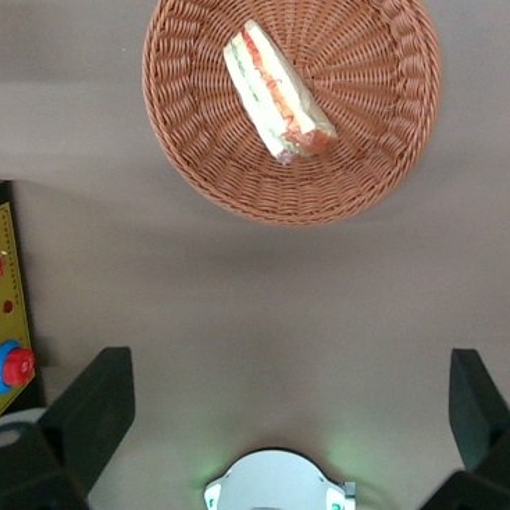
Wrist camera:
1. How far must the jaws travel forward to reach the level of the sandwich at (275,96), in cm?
roughly 34 cm
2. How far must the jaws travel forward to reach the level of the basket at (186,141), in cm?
roughly 41 cm
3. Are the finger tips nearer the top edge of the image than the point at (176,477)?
yes
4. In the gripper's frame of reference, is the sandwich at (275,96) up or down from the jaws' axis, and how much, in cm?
8 cm up
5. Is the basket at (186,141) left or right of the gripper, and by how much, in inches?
6 in left
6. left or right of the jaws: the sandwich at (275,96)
left
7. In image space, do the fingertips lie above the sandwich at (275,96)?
no
